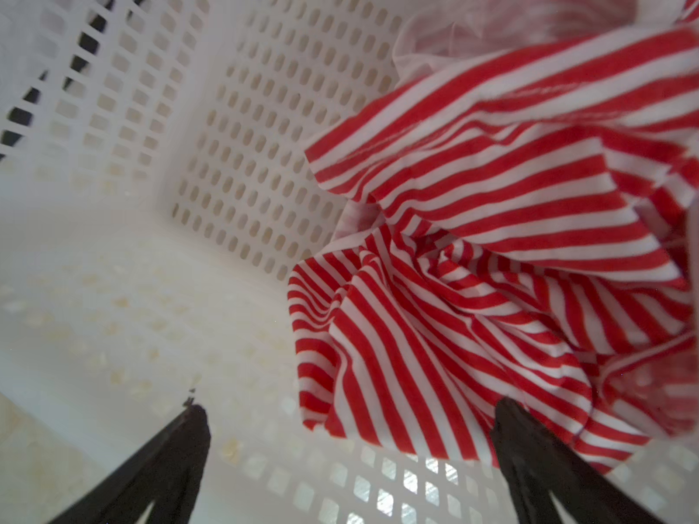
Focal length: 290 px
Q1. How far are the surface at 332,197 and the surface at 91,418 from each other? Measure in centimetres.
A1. Best guess: 14.4 centimetres.

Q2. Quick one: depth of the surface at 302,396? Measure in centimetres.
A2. It's roughly 10.4 centimetres from the lens.

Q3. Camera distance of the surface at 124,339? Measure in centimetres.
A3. The surface at 124,339 sits about 12.9 centimetres away.

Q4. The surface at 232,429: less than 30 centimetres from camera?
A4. Yes

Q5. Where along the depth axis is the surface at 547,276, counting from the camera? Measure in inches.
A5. 4.4 inches.

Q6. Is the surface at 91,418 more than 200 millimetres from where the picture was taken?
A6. No

